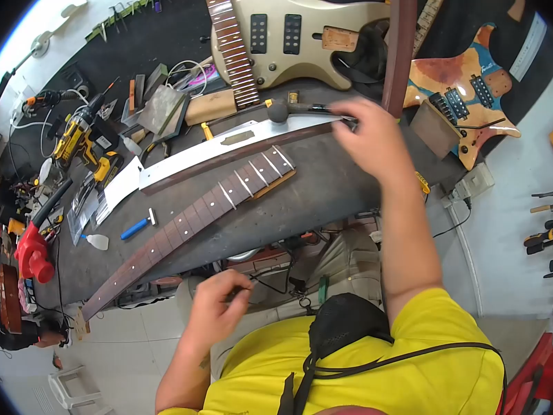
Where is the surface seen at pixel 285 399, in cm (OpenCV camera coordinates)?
(0.9, 22.2, 17.1)

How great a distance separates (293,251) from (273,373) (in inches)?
18.45

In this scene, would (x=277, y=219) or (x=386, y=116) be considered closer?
(x=386, y=116)

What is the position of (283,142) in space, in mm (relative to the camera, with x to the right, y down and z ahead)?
(13, -135, 427)

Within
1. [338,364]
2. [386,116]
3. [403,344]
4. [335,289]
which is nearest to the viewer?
[403,344]

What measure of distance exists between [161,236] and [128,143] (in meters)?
0.287

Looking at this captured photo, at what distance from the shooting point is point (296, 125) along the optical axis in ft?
1.394

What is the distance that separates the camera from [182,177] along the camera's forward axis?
1.405 ft

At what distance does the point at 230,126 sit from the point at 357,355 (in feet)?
1.708

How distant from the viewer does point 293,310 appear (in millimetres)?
488

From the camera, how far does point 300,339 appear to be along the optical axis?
0.320 m

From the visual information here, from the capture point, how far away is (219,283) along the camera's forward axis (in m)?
0.289

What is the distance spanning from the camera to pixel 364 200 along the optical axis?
39.2cm

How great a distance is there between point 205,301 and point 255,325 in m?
0.261

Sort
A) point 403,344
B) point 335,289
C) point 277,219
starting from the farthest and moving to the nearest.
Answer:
point 335,289 → point 277,219 → point 403,344

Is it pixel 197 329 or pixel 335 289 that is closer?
pixel 197 329

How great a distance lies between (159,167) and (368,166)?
0.415 metres

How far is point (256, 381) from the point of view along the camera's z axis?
0.221 m

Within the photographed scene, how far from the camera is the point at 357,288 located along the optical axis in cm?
48.5

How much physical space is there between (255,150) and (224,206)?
5.29 inches

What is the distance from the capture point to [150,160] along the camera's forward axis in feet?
1.496

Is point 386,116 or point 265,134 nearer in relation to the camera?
point 386,116

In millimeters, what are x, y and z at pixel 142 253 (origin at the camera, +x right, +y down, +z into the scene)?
(-272, 89, 360)
